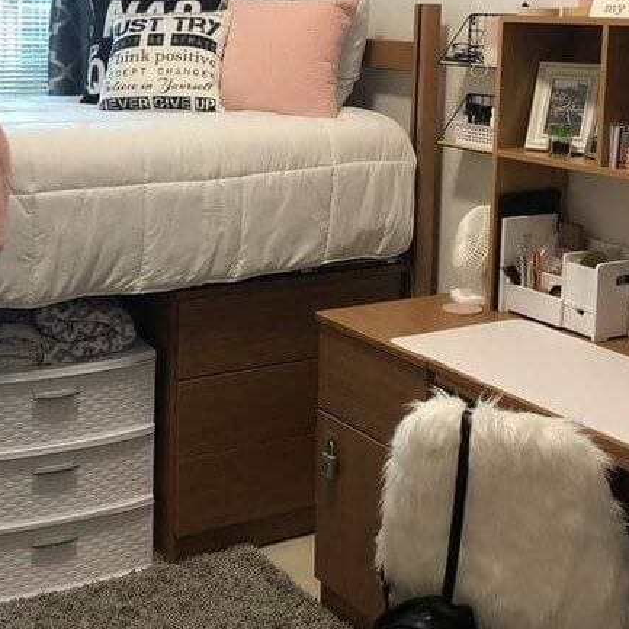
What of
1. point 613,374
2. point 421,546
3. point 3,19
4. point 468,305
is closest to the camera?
point 421,546

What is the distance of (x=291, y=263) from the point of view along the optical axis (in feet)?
9.31

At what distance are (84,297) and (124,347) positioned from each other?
178 millimetres

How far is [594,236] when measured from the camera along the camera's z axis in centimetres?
263

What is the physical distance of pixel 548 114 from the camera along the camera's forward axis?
252cm

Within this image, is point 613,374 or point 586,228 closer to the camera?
point 613,374

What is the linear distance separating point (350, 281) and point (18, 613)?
1.10m

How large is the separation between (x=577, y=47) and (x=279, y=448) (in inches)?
45.6

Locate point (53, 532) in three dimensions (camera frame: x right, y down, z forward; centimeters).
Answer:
(-59, 49, 273)

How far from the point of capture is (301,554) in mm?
2962

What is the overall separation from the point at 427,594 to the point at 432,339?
66 centimetres

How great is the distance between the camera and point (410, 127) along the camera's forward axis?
3045mm

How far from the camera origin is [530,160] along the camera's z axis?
248cm

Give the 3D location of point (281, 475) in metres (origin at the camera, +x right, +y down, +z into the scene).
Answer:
(-0.08, 0.40, 2.99)

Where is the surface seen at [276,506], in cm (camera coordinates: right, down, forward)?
(-9, 47, 300)

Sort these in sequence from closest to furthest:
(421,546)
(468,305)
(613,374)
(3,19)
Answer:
(421,546), (613,374), (468,305), (3,19)

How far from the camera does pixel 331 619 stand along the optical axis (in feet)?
8.57

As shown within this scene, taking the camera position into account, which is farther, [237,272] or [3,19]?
[3,19]

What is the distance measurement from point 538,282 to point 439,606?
3.19ft

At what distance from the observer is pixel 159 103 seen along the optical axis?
3050 mm

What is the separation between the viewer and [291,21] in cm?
303

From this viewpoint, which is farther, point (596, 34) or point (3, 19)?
point (3, 19)

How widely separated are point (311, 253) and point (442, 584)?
3.88ft
